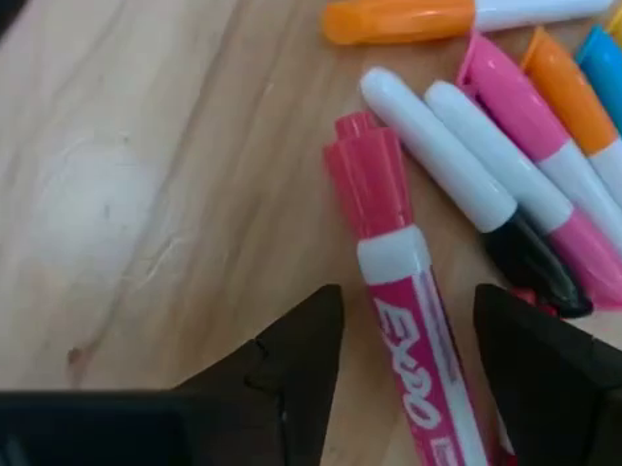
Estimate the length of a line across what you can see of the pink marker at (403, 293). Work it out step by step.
Physical size ~ 1.5 cm
Opposite edges: (373, 303), (435, 284)
Size in pixels = sqrt((435 - 373)**2 + (303 - 284)**2) = 65 px
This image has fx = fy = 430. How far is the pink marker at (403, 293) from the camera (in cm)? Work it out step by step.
Distance = focal length * physical size / size in pixels = 430 * 1.5 / 65 = 9.9 cm
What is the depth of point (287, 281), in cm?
10.5
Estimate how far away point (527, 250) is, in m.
0.110
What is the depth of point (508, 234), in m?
0.109
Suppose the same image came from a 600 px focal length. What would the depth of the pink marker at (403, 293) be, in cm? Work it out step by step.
Distance = focal length * physical size / size in pixels = 600 * 1.5 / 65 = 13.8 cm
